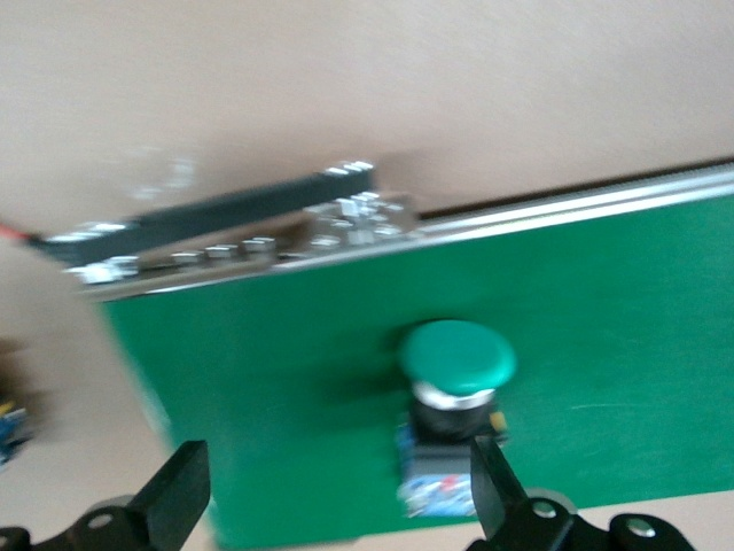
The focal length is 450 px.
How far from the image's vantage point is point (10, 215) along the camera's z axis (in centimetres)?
22.9

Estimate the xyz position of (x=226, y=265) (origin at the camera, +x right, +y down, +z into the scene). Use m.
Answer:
(-0.056, -0.006, 0.172)

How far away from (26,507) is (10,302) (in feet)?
0.556

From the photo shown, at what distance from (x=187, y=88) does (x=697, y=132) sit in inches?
9.61

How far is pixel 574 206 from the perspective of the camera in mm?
163

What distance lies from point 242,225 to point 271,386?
0.223ft

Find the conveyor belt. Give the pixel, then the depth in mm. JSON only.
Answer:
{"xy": [288, 380], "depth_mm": 186}

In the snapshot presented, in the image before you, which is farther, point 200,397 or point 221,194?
point 221,194

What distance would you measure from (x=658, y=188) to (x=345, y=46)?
142 mm

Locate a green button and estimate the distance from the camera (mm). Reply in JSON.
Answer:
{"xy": [458, 367], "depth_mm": 167}

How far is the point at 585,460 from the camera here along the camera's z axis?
19.9 cm

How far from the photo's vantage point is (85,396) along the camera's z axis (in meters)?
0.277

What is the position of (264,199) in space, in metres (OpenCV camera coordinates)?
(-0.043, -0.033, 0.179)

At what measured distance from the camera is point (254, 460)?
0.670ft

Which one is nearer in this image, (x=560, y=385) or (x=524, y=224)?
(x=524, y=224)

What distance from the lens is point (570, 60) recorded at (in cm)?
20.0

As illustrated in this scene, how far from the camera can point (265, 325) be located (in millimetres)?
176

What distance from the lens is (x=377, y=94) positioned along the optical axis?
0.206 meters
